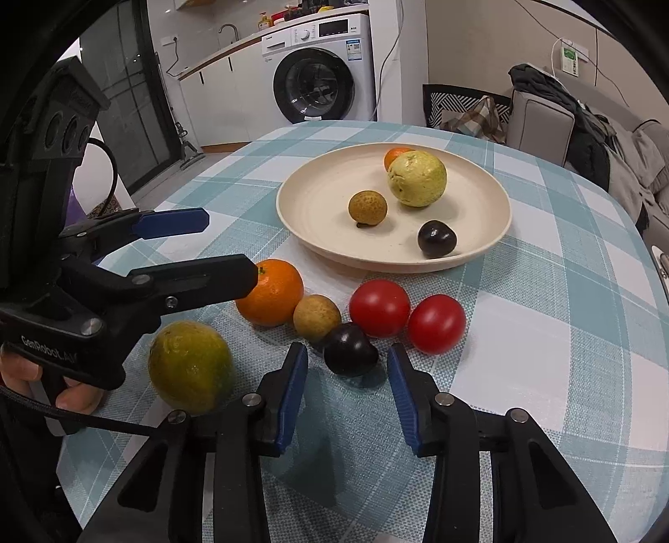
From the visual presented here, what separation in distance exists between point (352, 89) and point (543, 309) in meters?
1.206

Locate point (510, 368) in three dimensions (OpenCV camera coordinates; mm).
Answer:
(91, 45, 117)

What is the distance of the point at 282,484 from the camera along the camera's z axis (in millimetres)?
93

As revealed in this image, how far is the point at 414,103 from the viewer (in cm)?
105.3

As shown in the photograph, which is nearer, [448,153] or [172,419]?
[172,419]

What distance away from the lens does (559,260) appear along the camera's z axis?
0.525ft

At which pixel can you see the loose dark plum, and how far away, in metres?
[351,348], 0.112 metres

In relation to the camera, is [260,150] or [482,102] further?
[482,102]

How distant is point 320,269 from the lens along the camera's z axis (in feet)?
0.584

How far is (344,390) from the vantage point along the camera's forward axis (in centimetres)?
12.3

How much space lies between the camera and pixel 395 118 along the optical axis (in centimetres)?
99.6

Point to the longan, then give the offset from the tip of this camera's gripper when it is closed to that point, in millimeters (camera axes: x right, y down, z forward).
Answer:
[316,316], offset (-16, -23, -3)

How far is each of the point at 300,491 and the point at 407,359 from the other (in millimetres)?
82

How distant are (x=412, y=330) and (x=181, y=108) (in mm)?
2580

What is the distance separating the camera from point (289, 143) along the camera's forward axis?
37.4 centimetres

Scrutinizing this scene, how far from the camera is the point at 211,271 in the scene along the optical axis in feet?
0.287

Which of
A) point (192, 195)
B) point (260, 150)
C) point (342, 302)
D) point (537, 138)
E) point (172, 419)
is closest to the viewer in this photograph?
point (172, 419)

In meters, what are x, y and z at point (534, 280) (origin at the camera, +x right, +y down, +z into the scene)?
(0.139, -0.006, 0.152)

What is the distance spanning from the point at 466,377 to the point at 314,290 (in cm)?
10.6
